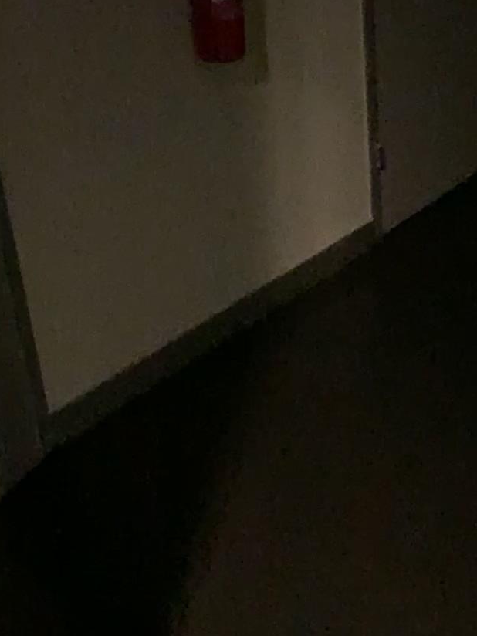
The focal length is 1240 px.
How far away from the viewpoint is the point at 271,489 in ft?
7.94

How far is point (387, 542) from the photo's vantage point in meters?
2.26

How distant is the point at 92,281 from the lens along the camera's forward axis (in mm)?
2548

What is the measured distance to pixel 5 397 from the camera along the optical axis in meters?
2.41

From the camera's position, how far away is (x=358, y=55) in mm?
3007

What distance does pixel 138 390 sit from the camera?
2725 millimetres

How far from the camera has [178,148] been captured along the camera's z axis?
2640 millimetres
